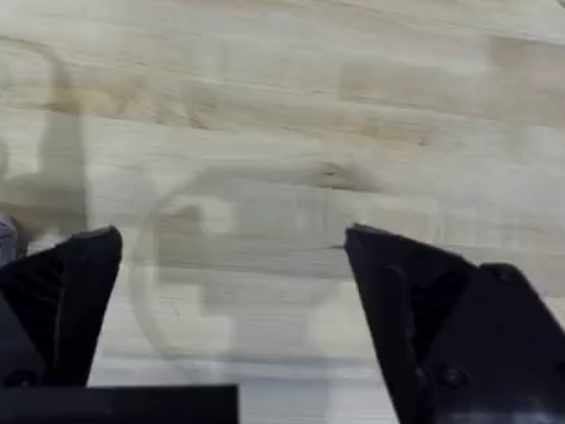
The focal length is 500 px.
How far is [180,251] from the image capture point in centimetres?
47.3

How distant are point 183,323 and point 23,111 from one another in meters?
0.251

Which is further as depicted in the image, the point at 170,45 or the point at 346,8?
the point at 346,8

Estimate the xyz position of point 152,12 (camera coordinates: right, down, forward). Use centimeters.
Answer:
(-12.7, -19.4, 46.8)

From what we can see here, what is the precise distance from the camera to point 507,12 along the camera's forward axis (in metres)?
0.553

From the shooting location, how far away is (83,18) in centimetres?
45.3

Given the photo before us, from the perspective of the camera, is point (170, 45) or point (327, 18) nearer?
point (170, 45)

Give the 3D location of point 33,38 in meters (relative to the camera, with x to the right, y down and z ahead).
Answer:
(-0.235, -0.164, 0.443)

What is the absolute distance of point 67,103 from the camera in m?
0.450

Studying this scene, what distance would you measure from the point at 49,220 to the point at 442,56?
0.430 meters

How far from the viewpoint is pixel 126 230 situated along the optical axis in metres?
0.462

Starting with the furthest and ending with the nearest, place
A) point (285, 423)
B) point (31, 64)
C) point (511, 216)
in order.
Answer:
1. point (511, 216)
2. point (285, 423)
3. point (31, 64)

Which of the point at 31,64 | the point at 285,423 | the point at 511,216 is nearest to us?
the point at 31,64

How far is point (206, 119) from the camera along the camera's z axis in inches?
18.89

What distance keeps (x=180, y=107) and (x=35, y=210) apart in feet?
0.553

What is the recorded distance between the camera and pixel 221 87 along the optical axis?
0.483 m

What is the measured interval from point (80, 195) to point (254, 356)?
22.9 cm

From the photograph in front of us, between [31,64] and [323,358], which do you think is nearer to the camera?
[31,64]

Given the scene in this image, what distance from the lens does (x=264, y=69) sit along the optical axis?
49.3cm

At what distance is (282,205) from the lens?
49.6cm

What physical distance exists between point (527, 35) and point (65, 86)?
1.586 feet

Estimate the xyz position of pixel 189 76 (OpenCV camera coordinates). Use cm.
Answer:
(-9.2, -13.3, 47.6)

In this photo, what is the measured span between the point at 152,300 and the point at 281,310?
0.127 meters
